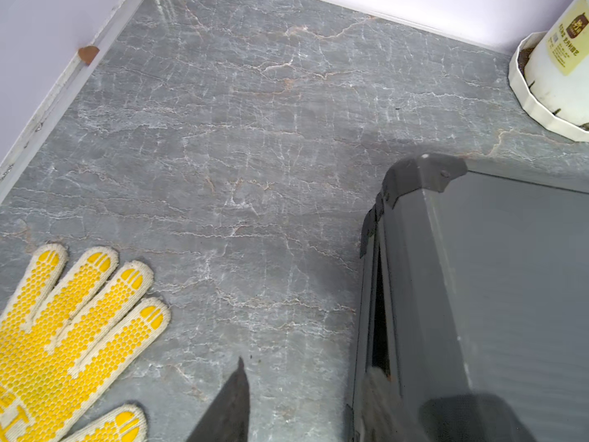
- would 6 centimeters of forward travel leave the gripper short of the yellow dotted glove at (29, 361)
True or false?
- True.
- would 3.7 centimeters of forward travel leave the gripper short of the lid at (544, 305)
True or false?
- True.
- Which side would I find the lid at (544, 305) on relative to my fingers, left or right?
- Right.
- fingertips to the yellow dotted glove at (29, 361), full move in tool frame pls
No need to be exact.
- 8 inches to the left, 4 inches down, 3 inches forward.
